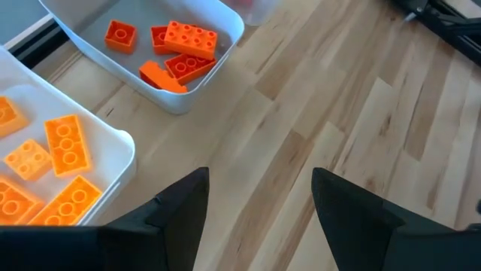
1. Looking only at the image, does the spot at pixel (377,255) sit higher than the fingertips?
No.
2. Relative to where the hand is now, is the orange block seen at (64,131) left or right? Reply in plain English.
Compared with the jaws, the orange block seen at (64,131) is off to the left.
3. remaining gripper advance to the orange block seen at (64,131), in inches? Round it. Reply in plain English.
Projected onto the approach axis, the distance from the fingertips to the orange block seen at (64,131) comes to 6 inches.
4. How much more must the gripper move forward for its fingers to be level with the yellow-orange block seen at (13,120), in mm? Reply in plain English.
In the gripper's forward direction, the gap from the tips to the yellow-orange block seen at (13,120) measures 156 millimeters.
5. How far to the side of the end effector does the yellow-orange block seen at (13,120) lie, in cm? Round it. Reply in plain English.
To line the gripper up with the yellow-orange block seen at (13,120), it needs to move 26 centimeters to the left.
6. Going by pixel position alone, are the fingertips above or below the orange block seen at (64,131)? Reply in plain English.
In the image, the fingertips are below the orange block seen at (64,131).
